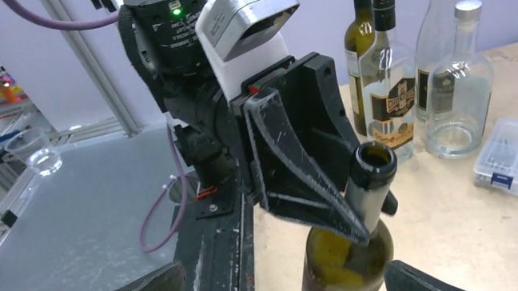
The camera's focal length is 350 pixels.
Q: What lateral offset do the fingertips have to make up to be aligned with the wine bottle located at (344, 269), in millimetres?
A: 47 mm to the right
Q: how far till the fingertips are even with the wine bottle located at (344, 269)
Measure in millimetres.
A: 74 mm
